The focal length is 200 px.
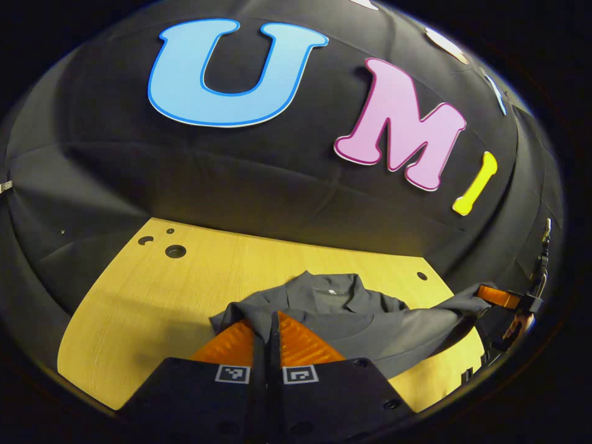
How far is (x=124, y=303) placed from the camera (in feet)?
0.772

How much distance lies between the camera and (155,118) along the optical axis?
0.889 ft

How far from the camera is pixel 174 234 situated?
0.477m

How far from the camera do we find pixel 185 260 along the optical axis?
41.2cm

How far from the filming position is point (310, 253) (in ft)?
1.917

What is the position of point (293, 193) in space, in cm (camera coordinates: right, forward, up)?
(-0.4, 45.8, 7.6)

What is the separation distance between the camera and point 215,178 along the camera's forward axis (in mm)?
409

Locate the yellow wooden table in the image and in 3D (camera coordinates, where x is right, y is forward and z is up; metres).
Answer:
(164,302), at (-0.246, 0.287, -0.177)

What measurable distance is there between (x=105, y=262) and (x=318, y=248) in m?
0.730

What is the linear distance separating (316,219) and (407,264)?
1.454 feet

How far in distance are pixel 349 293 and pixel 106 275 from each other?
0.582 metres

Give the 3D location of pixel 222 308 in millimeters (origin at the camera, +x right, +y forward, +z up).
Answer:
(-137, 328, -191)

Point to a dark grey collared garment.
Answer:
[361,327]

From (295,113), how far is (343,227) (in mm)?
364

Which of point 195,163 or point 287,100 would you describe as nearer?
point 287,100

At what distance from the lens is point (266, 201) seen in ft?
1.557

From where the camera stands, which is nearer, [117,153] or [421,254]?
[117,153]

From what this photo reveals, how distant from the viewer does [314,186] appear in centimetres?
44.8

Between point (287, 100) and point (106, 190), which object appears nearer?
point (287, 100)
